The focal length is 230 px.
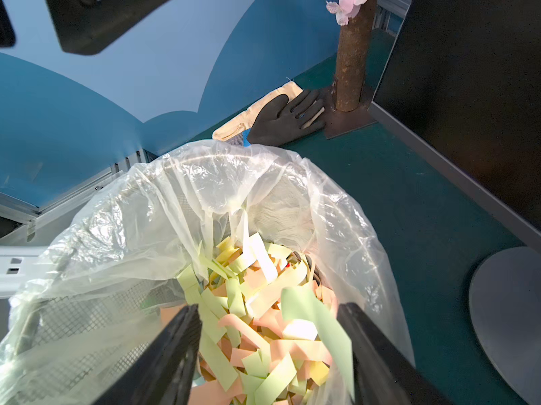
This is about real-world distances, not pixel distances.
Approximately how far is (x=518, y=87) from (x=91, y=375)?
36.9 centimetres

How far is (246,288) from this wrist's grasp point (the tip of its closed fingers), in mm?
225

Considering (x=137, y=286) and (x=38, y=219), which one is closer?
(x=137, y=286)

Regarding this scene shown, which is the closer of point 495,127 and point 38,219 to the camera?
point 495,127

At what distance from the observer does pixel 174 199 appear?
0.198 meters

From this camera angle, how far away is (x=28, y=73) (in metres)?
0.378

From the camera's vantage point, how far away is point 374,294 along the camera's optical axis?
0.417ft

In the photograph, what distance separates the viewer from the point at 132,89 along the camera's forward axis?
0.477 m

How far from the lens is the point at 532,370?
0.301m

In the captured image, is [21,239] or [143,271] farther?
[21,239]

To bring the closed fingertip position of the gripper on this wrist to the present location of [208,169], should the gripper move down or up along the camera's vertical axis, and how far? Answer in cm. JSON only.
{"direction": "up", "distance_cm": 7.1}

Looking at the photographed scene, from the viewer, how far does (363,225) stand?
0.451 ft

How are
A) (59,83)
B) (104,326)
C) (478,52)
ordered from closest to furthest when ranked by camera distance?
1. (478,52)
2. (104,326)
3. (59,83)

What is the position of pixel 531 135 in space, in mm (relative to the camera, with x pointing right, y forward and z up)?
(191, 168, 46)

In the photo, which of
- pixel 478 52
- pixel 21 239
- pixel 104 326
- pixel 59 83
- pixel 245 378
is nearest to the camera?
pixel 478 52

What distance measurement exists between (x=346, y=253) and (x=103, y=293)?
203 millimetres

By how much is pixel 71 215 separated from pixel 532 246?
79.3 centimetres

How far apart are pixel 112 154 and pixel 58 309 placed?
20.12 inches

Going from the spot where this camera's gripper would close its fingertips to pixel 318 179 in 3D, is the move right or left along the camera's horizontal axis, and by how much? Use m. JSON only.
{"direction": "right", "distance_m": 0.034}

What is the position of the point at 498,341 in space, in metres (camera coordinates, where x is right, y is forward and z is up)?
(0.298, 0.316, -0.169)

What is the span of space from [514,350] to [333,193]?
14.34 inches

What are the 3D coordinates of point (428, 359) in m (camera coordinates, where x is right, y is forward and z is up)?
(0.216, 0.330, -0.201)

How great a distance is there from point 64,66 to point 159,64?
0.164m

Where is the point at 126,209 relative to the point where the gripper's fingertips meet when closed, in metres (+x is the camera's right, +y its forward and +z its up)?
(-0.114, 0.082, 0.040)

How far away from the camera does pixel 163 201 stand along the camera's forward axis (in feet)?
0.639

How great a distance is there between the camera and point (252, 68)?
0.560 meters

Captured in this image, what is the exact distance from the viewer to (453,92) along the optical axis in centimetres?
19.6
